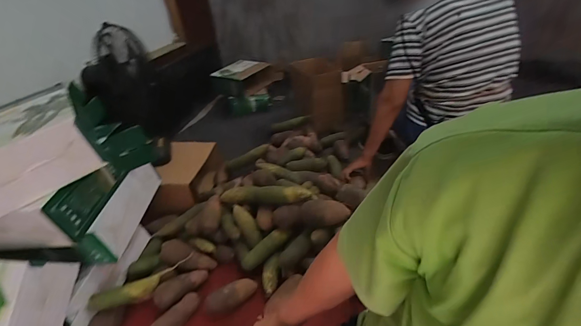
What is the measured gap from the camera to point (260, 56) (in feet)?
8.735

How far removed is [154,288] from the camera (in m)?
0.917

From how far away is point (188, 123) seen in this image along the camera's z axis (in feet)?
6.274

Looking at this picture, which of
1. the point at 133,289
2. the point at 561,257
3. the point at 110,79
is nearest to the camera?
the point at 561,257

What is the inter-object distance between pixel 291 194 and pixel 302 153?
0.557 m

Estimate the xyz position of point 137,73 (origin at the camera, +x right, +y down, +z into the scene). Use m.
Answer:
(-0.613, -0.360, 1.222)

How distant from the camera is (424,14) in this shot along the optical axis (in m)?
0.936

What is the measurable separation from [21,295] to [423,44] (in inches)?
48.91

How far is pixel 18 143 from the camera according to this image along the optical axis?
0.635m

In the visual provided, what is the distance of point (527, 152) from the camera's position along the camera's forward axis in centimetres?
17.3

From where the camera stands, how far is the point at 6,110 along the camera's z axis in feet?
2.651

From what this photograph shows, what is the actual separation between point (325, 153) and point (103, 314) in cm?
117.1

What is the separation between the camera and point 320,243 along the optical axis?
0.917 m

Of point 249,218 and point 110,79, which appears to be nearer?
point 249,218

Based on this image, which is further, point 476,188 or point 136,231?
point 136,231

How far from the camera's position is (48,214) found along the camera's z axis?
69.7 cm

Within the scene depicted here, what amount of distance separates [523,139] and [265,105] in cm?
206.4

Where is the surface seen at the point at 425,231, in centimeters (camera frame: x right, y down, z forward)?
(9.2, 4.7, 20.9)

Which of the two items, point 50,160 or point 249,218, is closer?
point 50,160

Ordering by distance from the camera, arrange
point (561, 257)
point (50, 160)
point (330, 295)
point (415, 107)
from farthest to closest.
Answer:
point (415, 107) > point (50, 160) > point (330, 295) > point (561, 257)

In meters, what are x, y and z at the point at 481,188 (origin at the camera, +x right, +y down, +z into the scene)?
(0.116, 0.016, 0.186)

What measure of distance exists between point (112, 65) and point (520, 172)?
52.38 inches

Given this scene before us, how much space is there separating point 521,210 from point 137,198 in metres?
1.069
